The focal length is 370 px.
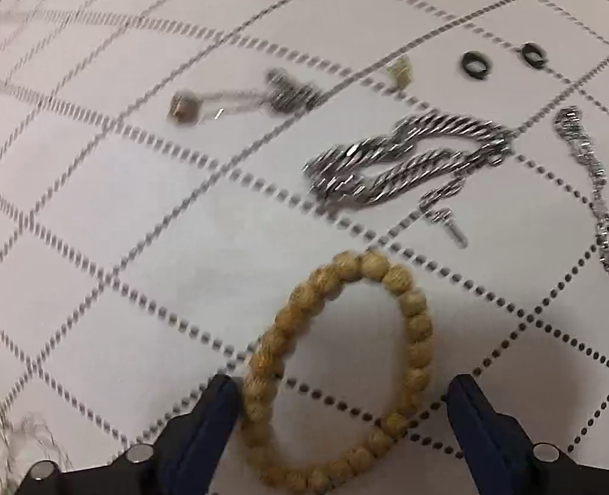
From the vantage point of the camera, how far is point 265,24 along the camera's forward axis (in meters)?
0.14

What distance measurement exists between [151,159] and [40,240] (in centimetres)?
6.7

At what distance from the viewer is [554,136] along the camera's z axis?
124mm

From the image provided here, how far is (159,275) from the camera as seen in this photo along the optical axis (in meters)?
0.13

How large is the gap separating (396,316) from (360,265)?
0.069ft

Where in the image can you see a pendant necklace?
[243,103]

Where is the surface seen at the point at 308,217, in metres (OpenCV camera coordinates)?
(0.001, -0.011, 0.127)

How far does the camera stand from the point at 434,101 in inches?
5.15

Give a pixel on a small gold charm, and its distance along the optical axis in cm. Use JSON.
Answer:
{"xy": [402, 71], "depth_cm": 13.2}

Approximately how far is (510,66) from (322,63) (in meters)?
0.08

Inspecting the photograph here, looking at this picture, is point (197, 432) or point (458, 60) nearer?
point (197, 432)

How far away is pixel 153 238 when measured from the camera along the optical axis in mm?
132

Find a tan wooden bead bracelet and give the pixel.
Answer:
[339, 372]

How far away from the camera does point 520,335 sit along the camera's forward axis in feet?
0.37

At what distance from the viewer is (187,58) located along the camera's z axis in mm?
144

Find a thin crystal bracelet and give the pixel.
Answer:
(595, 170)

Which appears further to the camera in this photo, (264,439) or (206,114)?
(206,114)

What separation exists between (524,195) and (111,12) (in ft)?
0.76

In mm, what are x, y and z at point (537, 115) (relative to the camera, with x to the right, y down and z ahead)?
(97, -59, 127)

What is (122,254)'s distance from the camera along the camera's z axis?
0.432 feet

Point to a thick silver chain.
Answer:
[405, 156]
